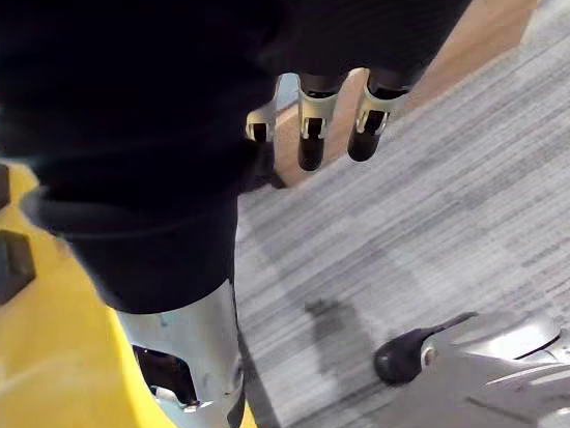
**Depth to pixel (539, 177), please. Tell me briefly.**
Pixel (539, 177) lies at roughly 56.2 cm from the camera.

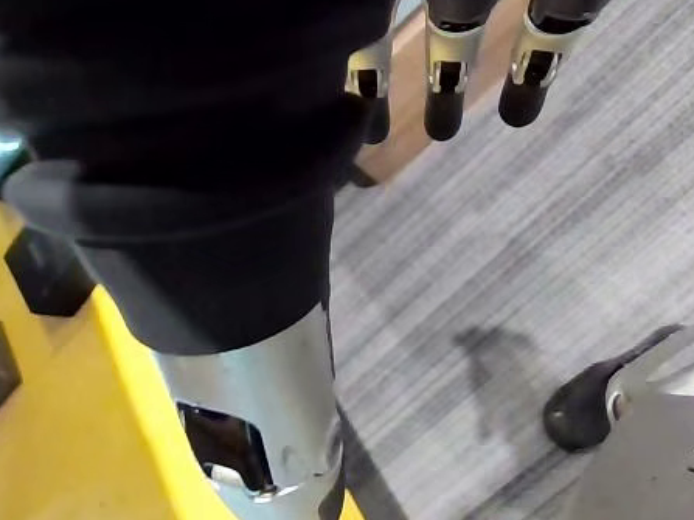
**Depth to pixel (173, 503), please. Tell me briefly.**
Pixel (173, 503) lies at roughly 48.6 cm from the camera.

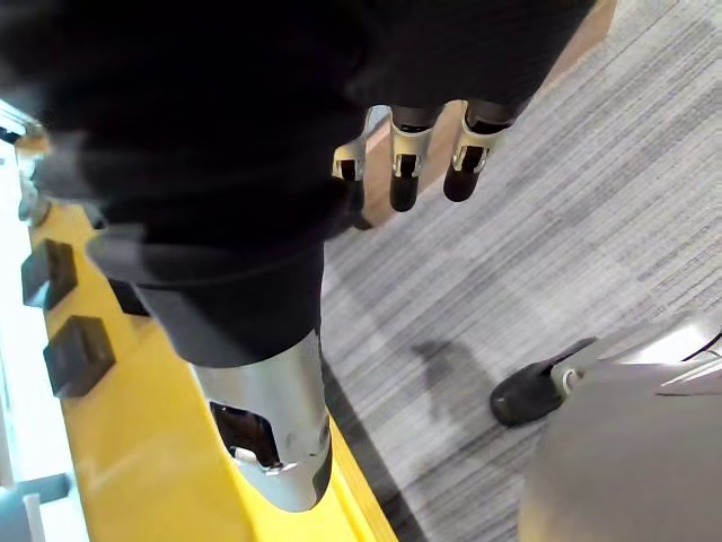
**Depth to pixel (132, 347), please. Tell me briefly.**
Pixel (132, 347) lies at roughly 59.3 cm from the camera.

